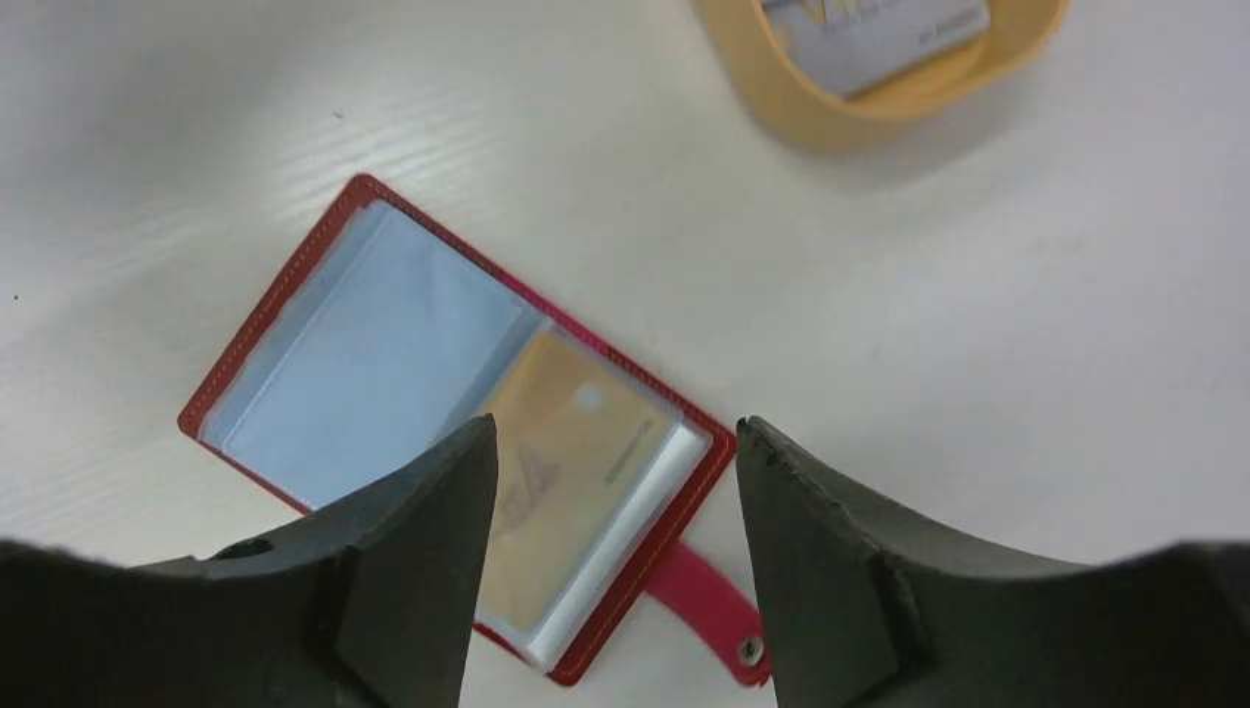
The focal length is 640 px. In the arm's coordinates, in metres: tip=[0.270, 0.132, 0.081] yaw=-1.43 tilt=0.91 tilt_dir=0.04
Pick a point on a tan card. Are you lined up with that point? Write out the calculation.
Tan card: pixel (584, 427)
Spot straight below the gripper: (594, 410)
Gap right in the picture ~ -0.004 m
Gap up in the picture ~ -0.006 m
Picture right, in the arm's axes = (cos(yaw), sin(yaw)) = (cos(-1.43), sin(-1.43)) = (0.140, -0.990)
Picture up, in the arm's axes = (-sin(yaw), cos(yaw)) = (0.990, 0.140)
Move = gap right * picture right + gap up * picture up = -0.004 * (0.140, -0.990) + (-0.006) * (0.990, 0.140) = (-0.006, 0.003) m
New position = tip + move = (0.270, 0.132) + (-0.006, 0.003) = (0.264, 0.135) m
Distance to move = sqrt((-0.006)**2 + 0.003**2) = 0.007 m
Lined up (within 0.02 m)? 0.007 < 0.02, so yes
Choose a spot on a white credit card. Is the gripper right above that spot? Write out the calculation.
White credit card: pixel (857, 40)
Spot straight below the gripper: (594, 410)
Gap right in the picture ~ 0.091 m
Gap up in the picture ~ 0.127 m
Picture right, in the arm's axes = (cos(yaw), sin(yaw)) = (cos(-1.43), sin(-1.43)) = (0.140, -0.990)
Picture up, in the arm's axes = (-sin(yaw), cos(yaw)) = (0.990, 0.140)
Move = gap right * picture right + gap up * picture up = 0.091 * (0.140, -0.990) + 0.127 * (0.990, 0.140) = (0.138, -0.072) m
New position = tip + move = (0.270, 0.132) + (0.138, -0.072) = (0.408, 0.060) m
Distance to move = sqrt(0.138**2 + (-0.072)**2) = 0.156 m
Lined up (within 0.02 m)? 0.156 >= 0.02, so no
